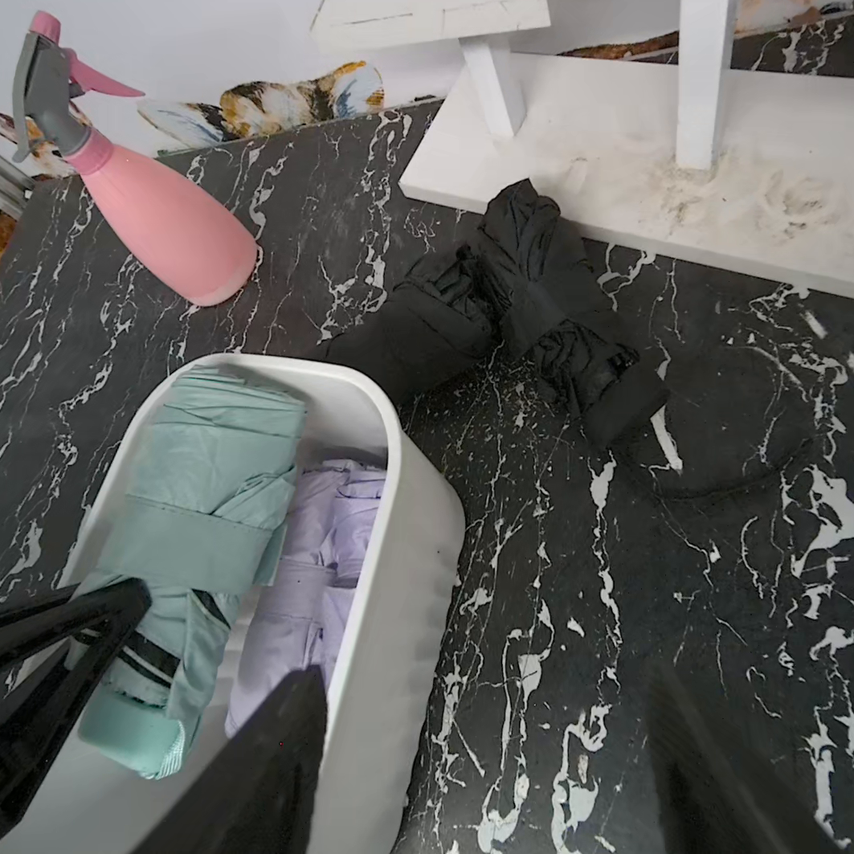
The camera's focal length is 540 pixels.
My fingers reach the stand at pixel (824, 234) once I move 0.210 metres right, 0.017 metres up and 0.285 metres forward.
